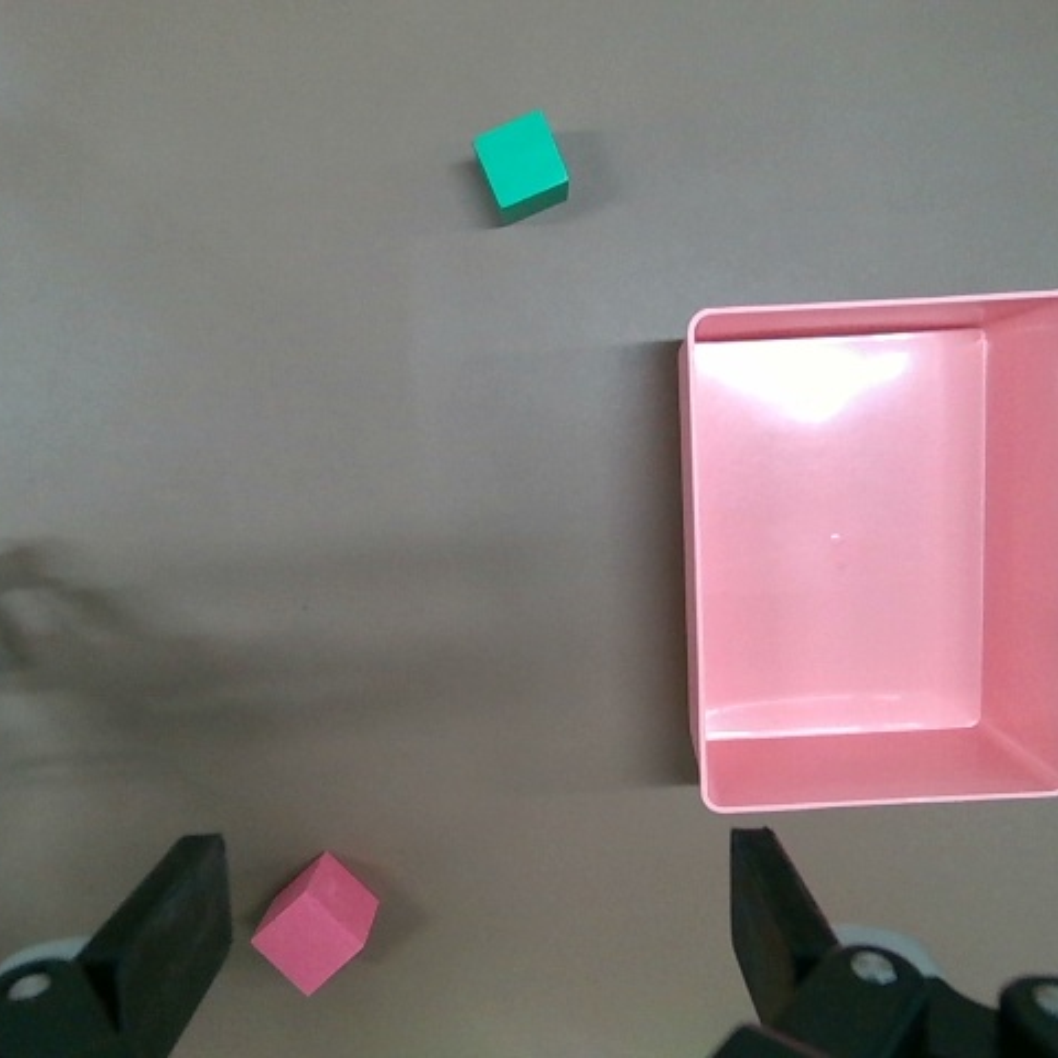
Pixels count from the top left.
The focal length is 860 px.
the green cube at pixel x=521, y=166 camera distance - 56 centimeters
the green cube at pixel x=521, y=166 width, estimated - 6 centimeters
